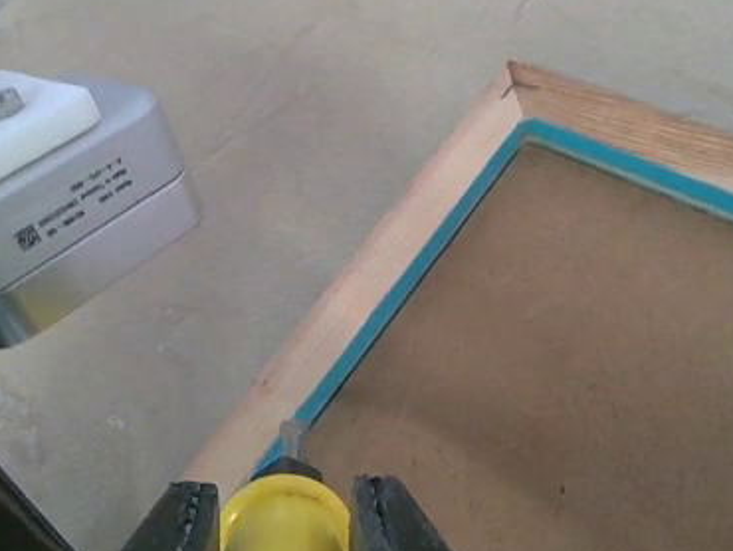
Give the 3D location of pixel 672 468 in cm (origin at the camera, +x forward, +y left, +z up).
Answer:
(17.0, -6.3, -4.0)

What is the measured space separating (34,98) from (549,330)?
128mm

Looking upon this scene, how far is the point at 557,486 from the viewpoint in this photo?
17.2cm

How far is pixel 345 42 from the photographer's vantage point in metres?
0.264

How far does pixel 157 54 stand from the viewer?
283mm

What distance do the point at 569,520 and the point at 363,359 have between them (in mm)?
59

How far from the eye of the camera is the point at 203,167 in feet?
0.823

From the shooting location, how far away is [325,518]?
0.095 m

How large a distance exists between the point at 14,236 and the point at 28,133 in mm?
15

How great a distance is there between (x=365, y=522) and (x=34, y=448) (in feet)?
0.537

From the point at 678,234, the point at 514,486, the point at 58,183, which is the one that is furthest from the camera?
the point at 678,234

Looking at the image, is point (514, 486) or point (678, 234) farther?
point (678, 234)

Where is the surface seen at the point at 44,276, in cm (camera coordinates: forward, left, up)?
(11.1, 4.8, 0.0)

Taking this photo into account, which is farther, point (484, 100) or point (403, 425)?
point (484, 100)

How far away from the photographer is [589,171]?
20.9 centimetres

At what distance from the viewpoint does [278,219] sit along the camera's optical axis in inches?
9.21

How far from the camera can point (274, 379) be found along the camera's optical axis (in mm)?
191

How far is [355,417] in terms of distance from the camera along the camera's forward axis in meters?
0.188

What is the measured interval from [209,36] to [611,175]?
6.10 inches

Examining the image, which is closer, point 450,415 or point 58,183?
point 58,183

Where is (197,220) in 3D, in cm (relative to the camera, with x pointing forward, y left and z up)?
(12.6, 2.8, 0.9)

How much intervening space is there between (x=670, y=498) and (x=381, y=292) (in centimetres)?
8.5

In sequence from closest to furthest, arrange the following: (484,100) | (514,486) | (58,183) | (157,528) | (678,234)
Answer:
(157,528) < (58,183) < (514,486) < (678,234) < (484,100)
